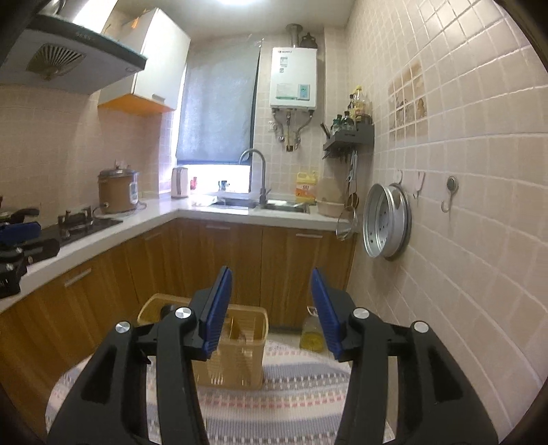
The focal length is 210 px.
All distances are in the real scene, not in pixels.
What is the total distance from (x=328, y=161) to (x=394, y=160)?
2.441 feet

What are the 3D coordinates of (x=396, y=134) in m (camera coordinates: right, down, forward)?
(0.443, -0.317, 0.616)

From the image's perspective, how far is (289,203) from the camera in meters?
1.48

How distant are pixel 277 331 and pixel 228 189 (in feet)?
3.88

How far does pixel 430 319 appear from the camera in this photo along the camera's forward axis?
1.185ft

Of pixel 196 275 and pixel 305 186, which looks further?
pixel 305 186

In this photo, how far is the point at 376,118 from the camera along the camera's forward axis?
806 mm

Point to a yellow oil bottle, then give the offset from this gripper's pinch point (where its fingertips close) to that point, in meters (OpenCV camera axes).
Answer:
(312,333), offset (0.241, 0.648, 1.028)

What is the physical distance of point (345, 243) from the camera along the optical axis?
109.6cm

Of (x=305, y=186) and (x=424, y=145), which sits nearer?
(x=424, y=145)

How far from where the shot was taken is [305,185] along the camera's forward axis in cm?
153.7

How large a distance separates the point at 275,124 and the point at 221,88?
1.918ft

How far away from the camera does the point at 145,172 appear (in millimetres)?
1468

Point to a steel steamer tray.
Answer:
[387,224]

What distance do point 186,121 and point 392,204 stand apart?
5.655 feet

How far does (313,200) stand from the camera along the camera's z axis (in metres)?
1.53

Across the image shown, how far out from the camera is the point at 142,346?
0.06 meters

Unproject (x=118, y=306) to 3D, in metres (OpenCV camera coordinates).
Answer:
(-0.667, 0.359, 0.674)

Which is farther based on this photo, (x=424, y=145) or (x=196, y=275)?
(x=196, y=275)

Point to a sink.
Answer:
[260,203]
